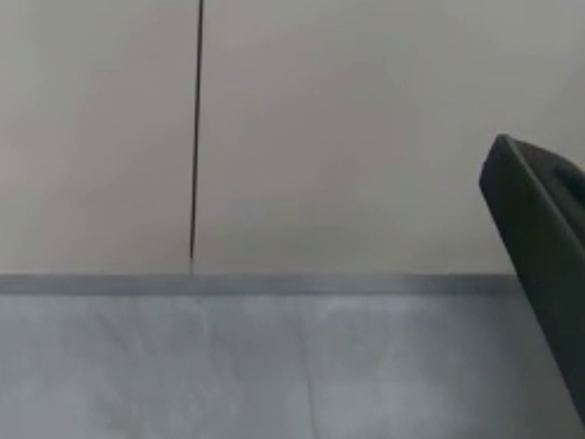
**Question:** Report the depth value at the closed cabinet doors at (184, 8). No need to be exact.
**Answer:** 49 centimetres

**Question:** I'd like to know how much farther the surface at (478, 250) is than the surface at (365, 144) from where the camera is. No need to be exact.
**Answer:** 13 centimetres

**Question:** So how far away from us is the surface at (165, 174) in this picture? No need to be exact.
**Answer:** 61 centimetres

